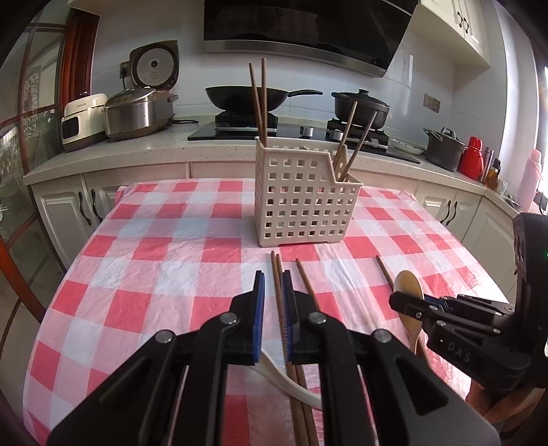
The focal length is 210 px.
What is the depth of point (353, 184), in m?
0.276
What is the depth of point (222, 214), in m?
0.385
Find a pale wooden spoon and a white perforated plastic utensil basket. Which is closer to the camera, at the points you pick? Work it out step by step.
Pale wooden spoon: at (406, 282), depth ≈ 16.3 cm
White perforated plastic utensil basket: at (301, 205), depth ≈ 28.4 cm
Depths: 16.3 < 28.4
Answer: pale wooden spoon
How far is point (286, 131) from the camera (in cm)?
71.7
